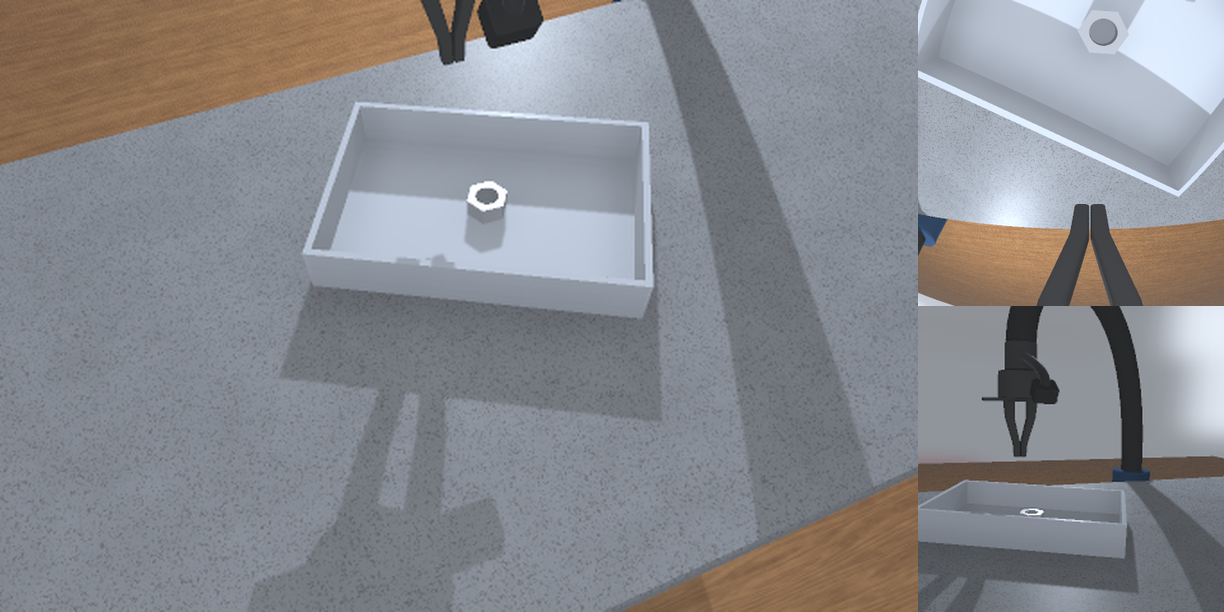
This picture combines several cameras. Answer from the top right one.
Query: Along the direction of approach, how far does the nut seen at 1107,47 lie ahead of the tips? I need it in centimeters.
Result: Approx. 6.8 cm.
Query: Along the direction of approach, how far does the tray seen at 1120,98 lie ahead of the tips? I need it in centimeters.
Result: Approx. 8.4 cm.
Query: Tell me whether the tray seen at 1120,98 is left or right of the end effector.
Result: Going by the photo, right.
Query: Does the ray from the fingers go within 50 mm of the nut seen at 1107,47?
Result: no
